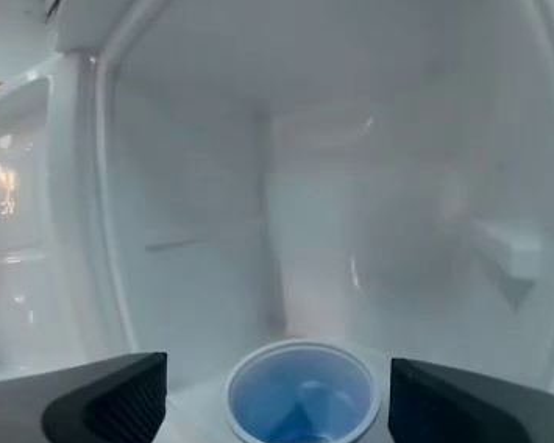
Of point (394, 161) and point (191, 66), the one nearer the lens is point (394, 161).
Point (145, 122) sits 49.5 centimetres from the camera.
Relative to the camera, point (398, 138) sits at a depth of 43.0 centimetres.
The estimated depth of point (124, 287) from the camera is 43.6 centimetres.
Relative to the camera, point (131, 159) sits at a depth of 47.3 centimetres.
